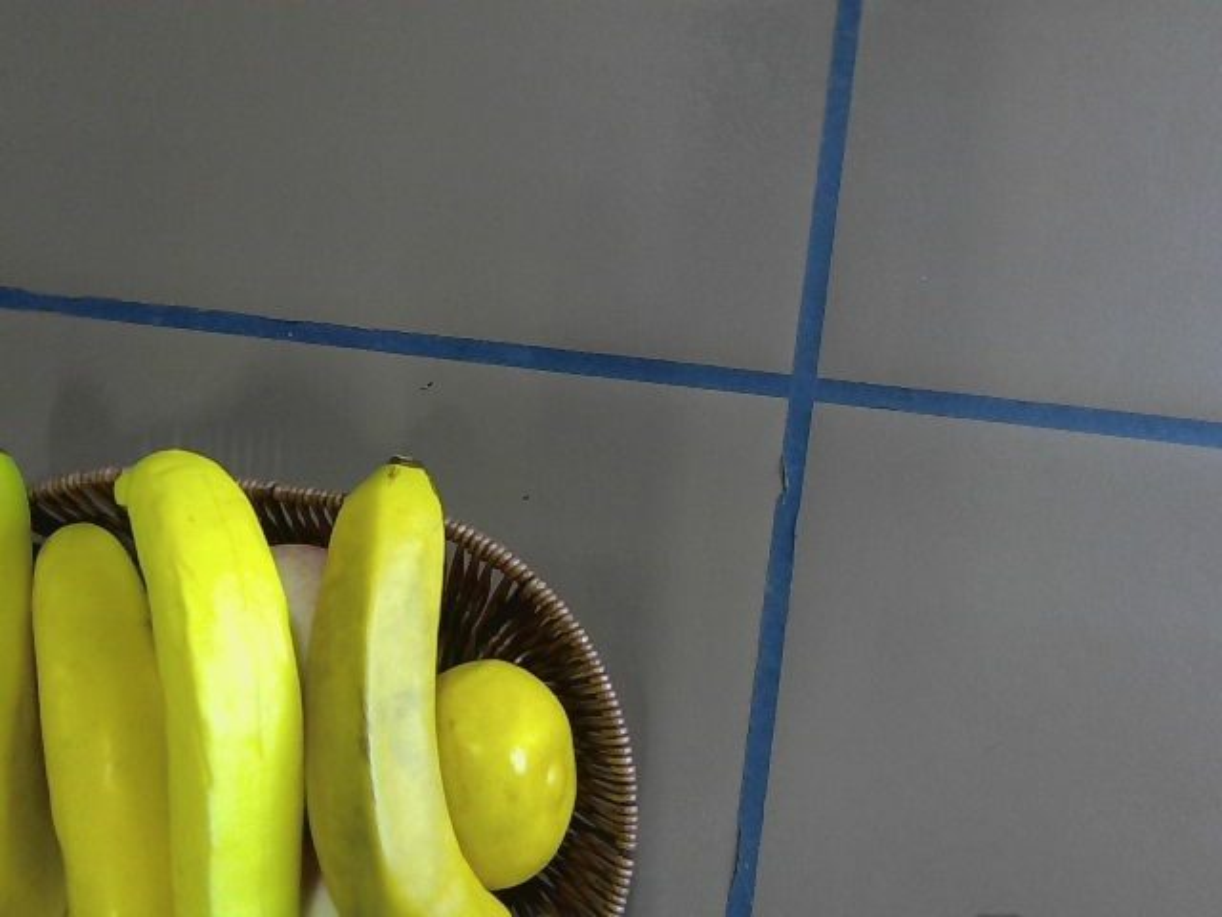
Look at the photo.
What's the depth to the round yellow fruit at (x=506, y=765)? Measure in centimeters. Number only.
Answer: 29.4
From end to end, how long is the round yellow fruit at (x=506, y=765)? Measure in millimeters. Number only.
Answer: 77
